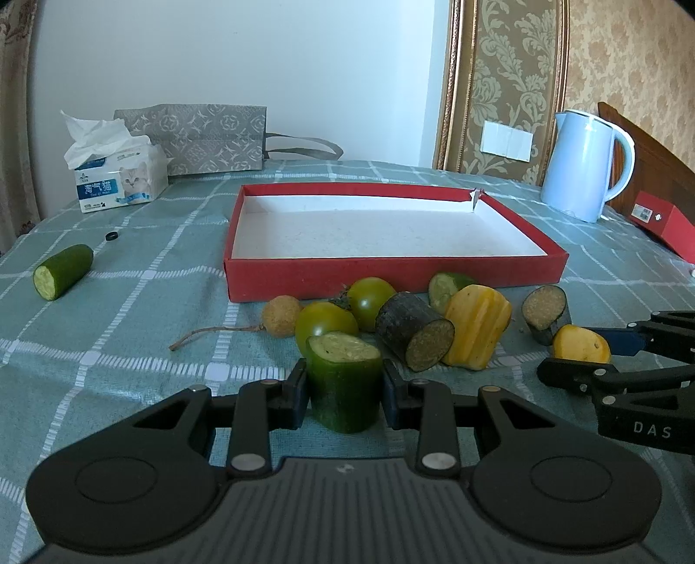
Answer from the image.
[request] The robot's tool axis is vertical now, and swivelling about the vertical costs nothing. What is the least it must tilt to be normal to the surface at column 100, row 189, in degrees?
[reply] About 89°
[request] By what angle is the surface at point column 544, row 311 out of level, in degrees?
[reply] About 55°
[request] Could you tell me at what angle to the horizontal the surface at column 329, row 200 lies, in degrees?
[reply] About 67°
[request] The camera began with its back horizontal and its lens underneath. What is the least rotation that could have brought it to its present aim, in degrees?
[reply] About 58°
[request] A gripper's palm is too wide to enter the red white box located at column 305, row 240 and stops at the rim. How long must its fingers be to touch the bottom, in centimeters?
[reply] About 3.2cm
